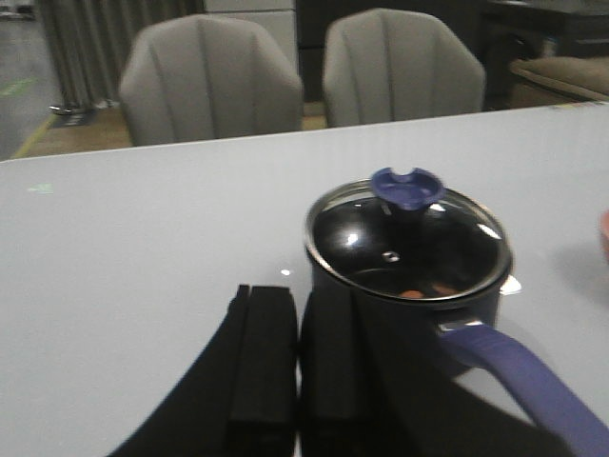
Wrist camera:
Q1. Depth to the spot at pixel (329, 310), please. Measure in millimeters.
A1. 104

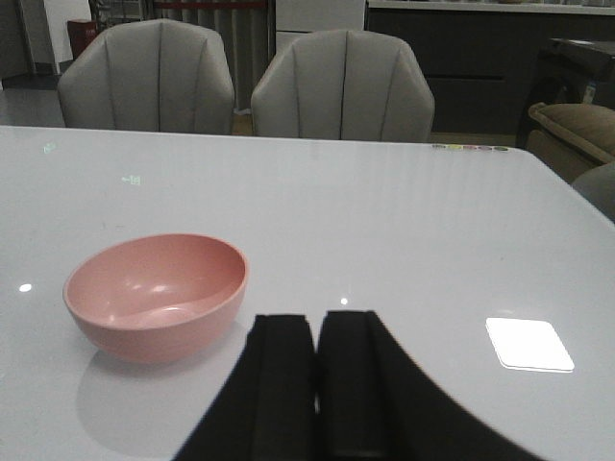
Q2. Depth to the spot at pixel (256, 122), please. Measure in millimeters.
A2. 1237

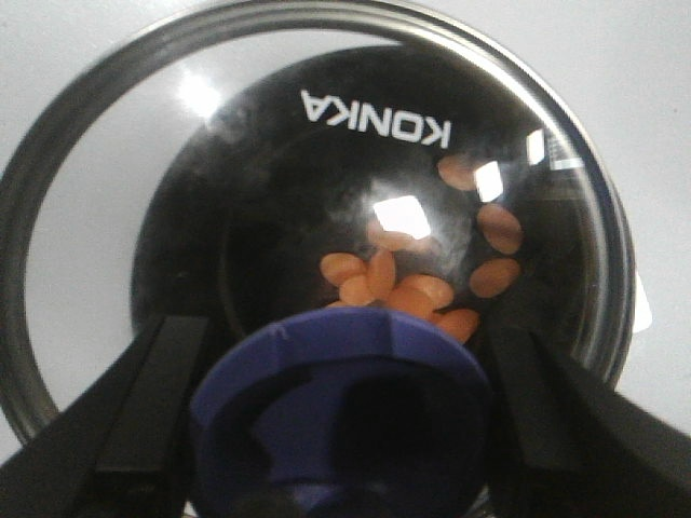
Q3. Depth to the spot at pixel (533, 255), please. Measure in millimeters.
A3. 229

